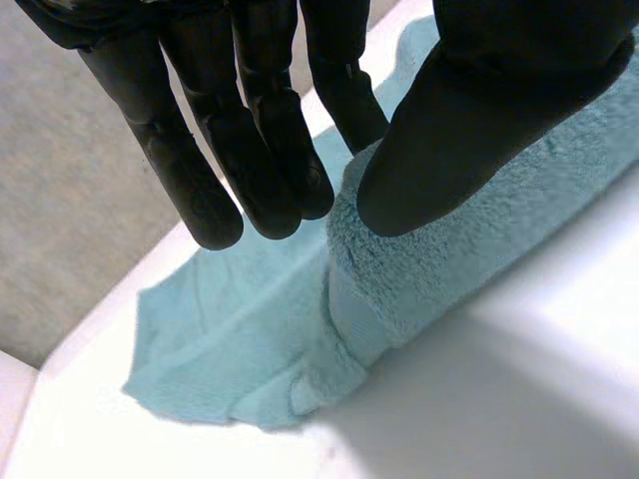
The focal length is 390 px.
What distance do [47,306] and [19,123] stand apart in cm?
28.7

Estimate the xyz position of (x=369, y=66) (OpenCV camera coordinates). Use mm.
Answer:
(80, -285, 629)

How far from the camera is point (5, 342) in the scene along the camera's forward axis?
2.026 feet

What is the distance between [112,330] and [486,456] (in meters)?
0.537

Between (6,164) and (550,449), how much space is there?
720 millimetres

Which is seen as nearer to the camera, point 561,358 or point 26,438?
point 561,358

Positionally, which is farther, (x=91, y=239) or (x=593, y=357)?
(x=91, y=239)

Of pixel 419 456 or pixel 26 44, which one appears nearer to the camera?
pixel 419 456

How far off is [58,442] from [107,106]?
0.475m

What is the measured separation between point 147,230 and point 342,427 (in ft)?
1.840

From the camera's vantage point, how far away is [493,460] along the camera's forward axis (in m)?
0.171

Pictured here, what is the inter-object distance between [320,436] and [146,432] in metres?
0.214

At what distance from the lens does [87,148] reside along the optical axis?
0.612 m

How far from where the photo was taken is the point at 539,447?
16.4cm

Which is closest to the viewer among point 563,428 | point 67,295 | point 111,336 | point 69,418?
point 563,428

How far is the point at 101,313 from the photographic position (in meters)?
0.626

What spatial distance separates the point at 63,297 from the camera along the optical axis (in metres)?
0.641

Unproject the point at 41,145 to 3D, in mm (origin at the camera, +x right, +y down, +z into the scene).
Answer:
(-420, -147, 584)

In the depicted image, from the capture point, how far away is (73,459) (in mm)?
402

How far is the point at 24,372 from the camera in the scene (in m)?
0.597

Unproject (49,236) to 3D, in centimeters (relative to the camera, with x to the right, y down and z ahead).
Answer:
(-42.8, -1.1, 61.3)

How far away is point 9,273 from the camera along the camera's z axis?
23.64 inches

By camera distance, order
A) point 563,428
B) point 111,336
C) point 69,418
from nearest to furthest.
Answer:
point 563,428
point 69,418
point 111,336
